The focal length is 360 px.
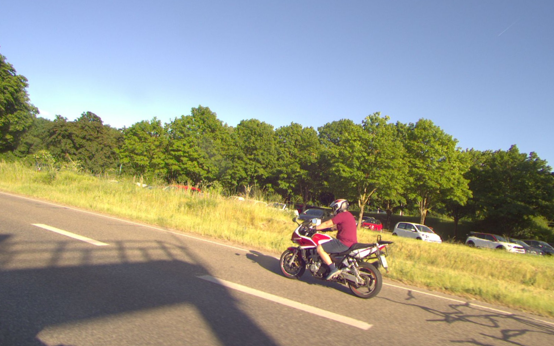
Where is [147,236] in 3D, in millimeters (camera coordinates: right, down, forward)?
(-3687, 1756, 10234)

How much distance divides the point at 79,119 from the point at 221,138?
1214 inches

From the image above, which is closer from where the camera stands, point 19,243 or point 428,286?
point 19,243

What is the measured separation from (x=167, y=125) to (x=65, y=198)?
41.3 meters

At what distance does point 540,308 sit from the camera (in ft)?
22.2

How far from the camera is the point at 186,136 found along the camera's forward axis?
4959 cm

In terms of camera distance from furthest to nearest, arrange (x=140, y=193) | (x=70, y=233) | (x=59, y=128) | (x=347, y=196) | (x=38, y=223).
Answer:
(x=59, y=128) > (x=347, y=196) > (x=140, y=193) > (x=38, y=223) > (x=70, y=233)

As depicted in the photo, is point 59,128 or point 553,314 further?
point 59,128

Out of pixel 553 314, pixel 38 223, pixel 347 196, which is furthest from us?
pixel 347 196

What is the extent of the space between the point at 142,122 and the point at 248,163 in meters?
19.4

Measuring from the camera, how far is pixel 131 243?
884cm

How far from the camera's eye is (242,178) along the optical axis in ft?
146

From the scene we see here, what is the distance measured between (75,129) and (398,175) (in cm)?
5696

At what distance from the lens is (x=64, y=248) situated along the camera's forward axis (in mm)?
7287

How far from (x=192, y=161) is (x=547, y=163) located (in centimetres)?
4446

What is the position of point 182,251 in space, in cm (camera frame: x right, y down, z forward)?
(-227, 183, 858)

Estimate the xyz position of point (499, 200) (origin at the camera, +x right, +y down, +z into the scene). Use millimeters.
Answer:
(28014, 3264, 43656)

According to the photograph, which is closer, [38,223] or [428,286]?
[428,286]

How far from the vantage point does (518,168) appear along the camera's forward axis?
137 ft

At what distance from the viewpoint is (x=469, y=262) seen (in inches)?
452

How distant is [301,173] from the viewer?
40071mm

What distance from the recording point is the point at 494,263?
11.4 m

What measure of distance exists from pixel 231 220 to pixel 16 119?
34.9m
